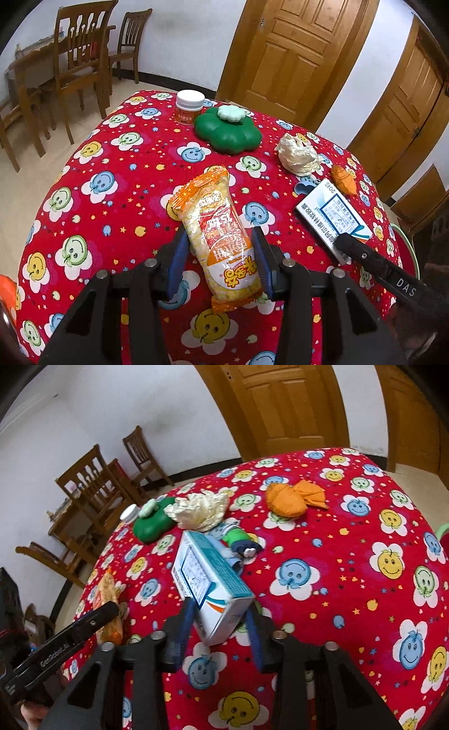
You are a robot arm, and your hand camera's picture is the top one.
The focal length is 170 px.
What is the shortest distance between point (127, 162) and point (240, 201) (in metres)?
0.129

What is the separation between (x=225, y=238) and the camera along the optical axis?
106 millimetres

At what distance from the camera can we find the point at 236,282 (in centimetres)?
9.5

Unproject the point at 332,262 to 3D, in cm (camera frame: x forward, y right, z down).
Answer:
(14.9, 12.1, 8.4)

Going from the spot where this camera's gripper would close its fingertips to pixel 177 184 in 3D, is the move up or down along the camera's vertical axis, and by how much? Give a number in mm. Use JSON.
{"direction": "up", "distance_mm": 36}

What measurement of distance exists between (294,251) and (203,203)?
4.05 inches

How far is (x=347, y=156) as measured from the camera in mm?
347

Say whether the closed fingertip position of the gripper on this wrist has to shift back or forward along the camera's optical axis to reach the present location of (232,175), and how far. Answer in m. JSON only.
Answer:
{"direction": "forward", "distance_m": 0.065}

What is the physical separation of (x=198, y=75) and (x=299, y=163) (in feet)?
5.270

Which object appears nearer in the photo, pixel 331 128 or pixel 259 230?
pixel 259 230

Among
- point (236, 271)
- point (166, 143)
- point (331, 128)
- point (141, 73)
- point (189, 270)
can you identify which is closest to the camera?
point (236, 271)

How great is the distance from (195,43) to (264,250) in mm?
1723

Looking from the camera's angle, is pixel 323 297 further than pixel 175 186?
No

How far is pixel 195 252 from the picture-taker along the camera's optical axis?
10.6 centimetres

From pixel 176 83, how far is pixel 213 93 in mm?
430

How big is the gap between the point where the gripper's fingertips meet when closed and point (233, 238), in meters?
0.025

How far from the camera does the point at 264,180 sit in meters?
0.202

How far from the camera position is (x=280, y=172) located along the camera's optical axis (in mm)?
219

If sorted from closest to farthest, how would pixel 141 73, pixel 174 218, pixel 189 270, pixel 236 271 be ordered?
pixel 236 271
pixel 189 270
pixel 174 218
pixel 141 73

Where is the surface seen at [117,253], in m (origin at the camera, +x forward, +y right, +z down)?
(0.109, -0.082, 0.053)

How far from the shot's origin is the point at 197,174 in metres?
0.181

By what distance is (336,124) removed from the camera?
1.214m

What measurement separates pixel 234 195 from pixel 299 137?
0.694ft

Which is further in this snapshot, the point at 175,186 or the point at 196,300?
the point at 175,186

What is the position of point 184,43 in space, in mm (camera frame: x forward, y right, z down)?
(1177, -360, -1325)

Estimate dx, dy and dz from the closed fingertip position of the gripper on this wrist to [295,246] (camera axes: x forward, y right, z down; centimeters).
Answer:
(2.3, 7.2, 2.5)

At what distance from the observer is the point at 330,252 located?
0.513ft
